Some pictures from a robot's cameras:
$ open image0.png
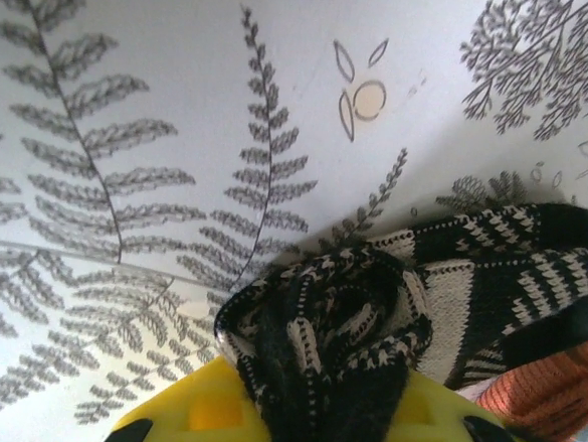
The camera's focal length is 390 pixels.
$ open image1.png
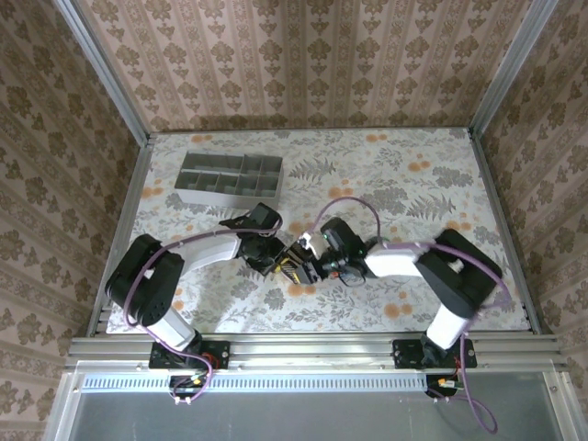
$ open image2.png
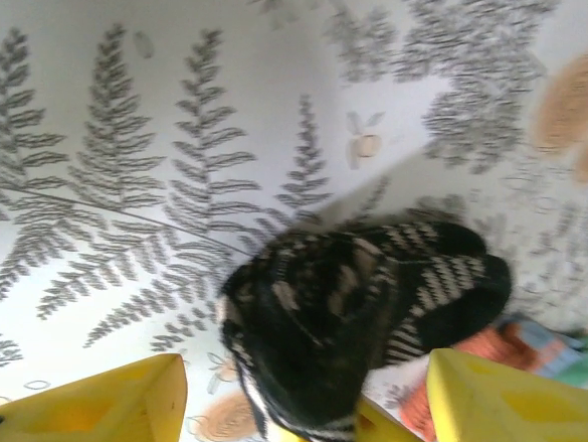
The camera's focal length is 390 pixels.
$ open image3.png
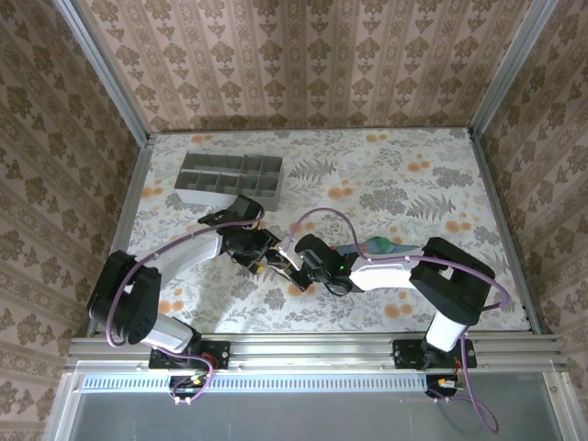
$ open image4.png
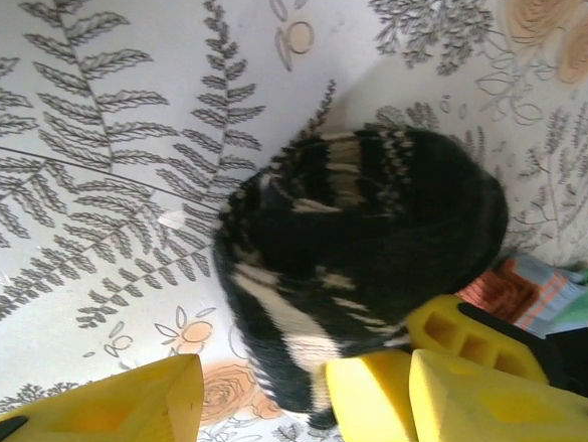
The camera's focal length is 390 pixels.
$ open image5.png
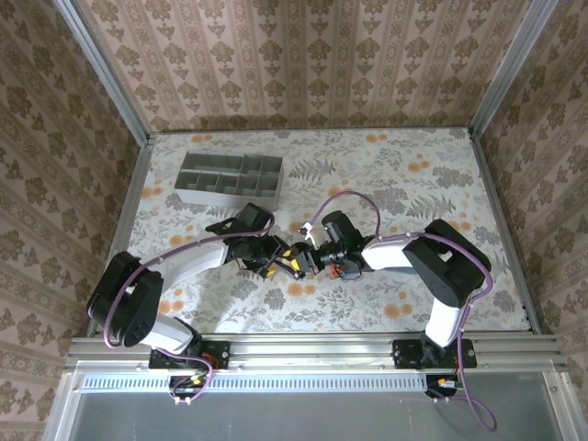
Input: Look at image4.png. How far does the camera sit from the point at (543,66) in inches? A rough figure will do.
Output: 6 inches.
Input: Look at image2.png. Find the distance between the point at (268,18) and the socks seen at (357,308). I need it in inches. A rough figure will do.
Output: 3 inches.
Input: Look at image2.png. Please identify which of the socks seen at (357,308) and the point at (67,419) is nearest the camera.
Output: The point at (67,419).
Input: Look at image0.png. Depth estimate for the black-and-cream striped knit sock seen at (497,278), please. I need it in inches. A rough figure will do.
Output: 4 inches.
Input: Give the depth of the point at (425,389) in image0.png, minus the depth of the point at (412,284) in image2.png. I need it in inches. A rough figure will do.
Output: -3 inches.
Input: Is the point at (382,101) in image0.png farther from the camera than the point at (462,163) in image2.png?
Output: Nope.
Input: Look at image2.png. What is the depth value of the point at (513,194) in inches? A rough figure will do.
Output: 7 inches.
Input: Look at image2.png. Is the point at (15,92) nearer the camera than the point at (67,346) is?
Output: Yep.
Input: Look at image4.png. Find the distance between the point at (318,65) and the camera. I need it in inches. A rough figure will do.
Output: 4 inches.
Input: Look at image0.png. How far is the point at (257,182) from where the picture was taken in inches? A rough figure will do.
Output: 3 inches.
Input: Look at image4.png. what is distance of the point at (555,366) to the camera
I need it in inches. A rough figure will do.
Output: 5 inches.
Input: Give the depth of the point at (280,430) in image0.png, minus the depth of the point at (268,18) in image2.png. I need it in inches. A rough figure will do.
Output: -1 inch.
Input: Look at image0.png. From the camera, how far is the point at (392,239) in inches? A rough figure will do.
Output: 4 inches.
